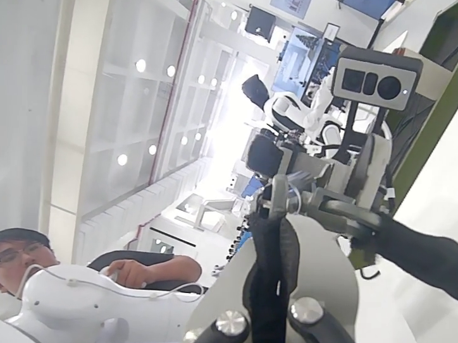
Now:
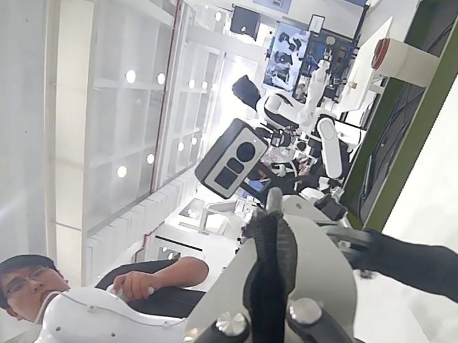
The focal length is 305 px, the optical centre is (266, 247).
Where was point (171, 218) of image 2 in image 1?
[168, 211]
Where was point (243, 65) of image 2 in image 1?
[254, 66]
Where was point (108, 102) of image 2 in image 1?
[116, 89]
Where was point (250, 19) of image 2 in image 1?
[265, 21]
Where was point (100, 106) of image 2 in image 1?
[107, 92]
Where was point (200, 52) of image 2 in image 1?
[213, 49]
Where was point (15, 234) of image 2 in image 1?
[7, 212]
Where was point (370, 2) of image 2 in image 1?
[385, 16]
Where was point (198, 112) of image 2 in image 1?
[205, 108]
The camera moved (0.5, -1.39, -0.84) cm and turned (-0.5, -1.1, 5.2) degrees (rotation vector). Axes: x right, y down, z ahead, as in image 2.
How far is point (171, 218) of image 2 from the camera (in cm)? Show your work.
Match in image 1: (168, 211)
Lens distortion: small
With the camera's turn undone = (168, 211) rotated by (0.5, 1.1, -5.2) degrees = (171, 217)
Disparity in y = 217 - 218 = -1 px, too small to triangulate
Depth by eye ≈ 654.3 cm
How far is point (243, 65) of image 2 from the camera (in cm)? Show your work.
Match in image 1: (254, 66)
Lens distortion: too large to triangulate
Depth by eye ≈ 613.2 cm
